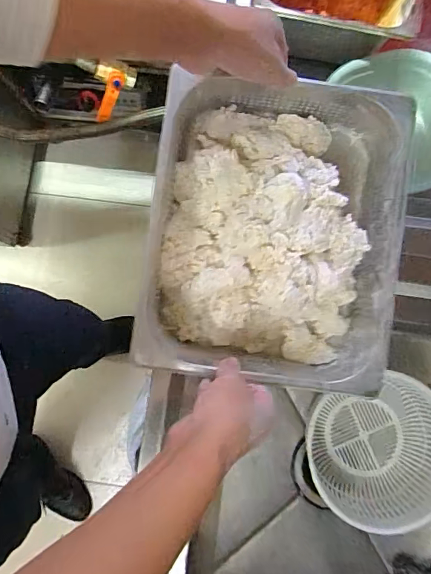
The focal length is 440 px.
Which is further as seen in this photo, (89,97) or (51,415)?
(51,415)

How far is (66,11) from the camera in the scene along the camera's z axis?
0.305 metres

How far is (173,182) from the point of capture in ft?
1.585

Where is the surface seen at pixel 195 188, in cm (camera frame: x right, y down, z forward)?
(-2.2, -10.8, 47.3)

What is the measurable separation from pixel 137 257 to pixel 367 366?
3.312ft

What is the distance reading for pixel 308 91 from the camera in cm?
46.6

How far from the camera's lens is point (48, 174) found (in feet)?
4.552

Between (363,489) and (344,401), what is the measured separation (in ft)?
0.420

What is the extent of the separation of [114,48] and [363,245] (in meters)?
0.315

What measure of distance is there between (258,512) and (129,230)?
910 millimetres

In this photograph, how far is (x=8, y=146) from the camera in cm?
123.9

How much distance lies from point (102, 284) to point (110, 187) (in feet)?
1.045

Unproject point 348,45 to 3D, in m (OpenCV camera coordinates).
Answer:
(0.231, -0.420, 0.746)

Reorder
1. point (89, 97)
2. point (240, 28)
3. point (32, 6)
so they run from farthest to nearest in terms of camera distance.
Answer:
point (89, 97) → point (240, 28) → point (32, 6)

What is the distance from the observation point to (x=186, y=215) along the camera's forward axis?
1.608 ft

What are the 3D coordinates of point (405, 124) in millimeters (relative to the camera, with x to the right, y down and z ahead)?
(201, -173, 465)

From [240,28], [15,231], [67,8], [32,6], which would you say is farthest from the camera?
[15,231]

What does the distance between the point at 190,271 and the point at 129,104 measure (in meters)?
0.835

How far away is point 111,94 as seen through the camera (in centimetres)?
88.3

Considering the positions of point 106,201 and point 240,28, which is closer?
point 240,28

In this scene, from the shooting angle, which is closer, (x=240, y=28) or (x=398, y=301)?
(x=240, y=28)

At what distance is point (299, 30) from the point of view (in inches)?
28.89

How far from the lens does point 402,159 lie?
469mm
